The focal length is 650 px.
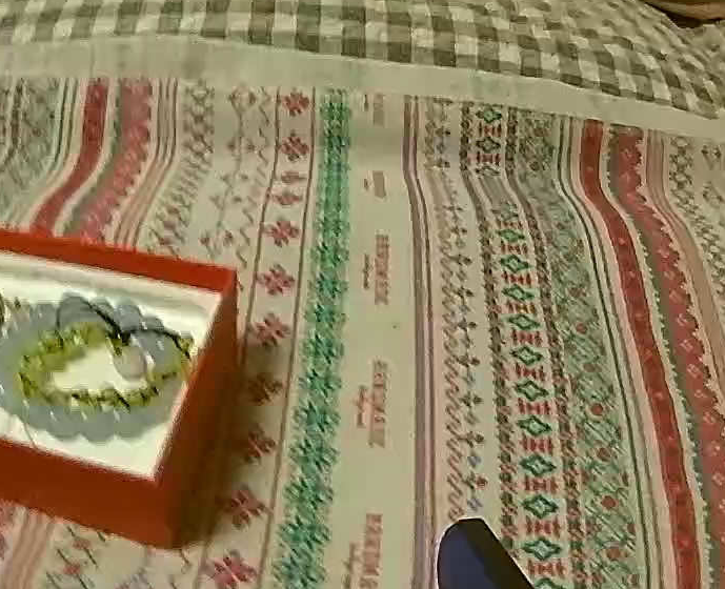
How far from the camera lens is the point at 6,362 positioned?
0.702 feet

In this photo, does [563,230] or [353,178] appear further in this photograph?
[353,178]

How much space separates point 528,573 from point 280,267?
7.07 inches

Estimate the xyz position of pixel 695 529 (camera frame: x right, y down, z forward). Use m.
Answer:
(0.149, 0.094, 0.242)

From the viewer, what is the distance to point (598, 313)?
0.315 meters

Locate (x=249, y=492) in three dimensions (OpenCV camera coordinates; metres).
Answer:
(-0.042, 0.076, 0.238)

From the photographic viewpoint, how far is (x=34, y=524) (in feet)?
0.698

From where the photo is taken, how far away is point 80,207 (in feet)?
1.065

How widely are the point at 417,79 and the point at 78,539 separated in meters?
0.326

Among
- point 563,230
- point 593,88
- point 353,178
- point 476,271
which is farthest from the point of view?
point 593,88

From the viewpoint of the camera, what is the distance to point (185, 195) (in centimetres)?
34.0

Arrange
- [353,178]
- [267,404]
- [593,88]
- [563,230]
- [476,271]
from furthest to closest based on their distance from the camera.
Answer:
[593,88]
[353,178]
[563,230]
[476,271]
[267,404]

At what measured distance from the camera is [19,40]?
39.1cm

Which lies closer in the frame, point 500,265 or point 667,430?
point 667,430

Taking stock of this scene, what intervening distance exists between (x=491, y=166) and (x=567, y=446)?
0.631 ft

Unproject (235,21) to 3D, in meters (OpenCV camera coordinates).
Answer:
(-0.079, -0.188, 0.411)

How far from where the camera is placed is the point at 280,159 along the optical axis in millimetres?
383

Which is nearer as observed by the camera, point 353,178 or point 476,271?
point 476,271

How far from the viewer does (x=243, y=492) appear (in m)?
0.237

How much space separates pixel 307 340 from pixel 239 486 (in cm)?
7.6

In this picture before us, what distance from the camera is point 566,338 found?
302 mm

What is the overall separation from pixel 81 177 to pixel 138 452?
0.726 feet

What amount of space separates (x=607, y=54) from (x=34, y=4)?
43.3 centimetres
